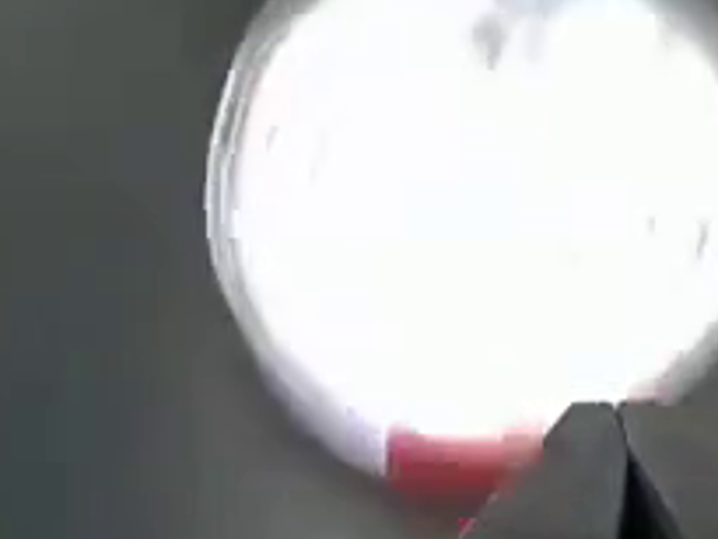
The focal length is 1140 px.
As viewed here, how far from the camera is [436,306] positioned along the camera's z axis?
194 millimetres

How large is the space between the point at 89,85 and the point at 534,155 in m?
0.080

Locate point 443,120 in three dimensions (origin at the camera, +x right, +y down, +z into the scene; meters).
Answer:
(0.016, -0.027, 0.207)

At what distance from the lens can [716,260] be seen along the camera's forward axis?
0.197 m

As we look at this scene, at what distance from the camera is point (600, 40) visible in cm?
21.3

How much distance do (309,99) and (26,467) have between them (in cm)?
7.8

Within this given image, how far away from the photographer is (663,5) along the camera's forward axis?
8.51 inches

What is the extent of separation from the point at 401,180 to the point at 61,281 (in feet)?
0.195

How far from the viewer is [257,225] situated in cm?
20.0

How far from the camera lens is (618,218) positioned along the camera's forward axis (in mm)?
200

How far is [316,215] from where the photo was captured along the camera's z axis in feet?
0.657

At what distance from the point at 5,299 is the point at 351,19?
79 millimetres

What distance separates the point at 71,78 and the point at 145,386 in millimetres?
59

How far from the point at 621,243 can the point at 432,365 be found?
41 millimetres

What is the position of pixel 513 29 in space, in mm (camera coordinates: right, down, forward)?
(30, -46, 214)

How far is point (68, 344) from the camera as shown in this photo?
19.2 centimetres

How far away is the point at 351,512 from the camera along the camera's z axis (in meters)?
0.182

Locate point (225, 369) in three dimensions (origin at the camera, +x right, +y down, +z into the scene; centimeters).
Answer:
(-2.1, 1.6, 19.0)
